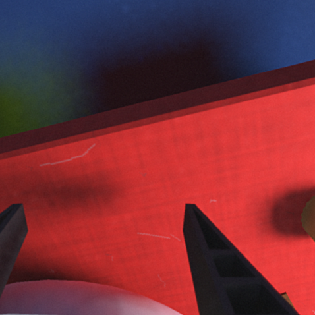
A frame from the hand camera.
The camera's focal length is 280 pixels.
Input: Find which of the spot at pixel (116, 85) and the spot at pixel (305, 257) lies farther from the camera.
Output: the spot at pixel (116, 85)
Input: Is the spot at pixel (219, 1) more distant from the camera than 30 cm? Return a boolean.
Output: true
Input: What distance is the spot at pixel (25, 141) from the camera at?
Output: approx. 11.9 cm
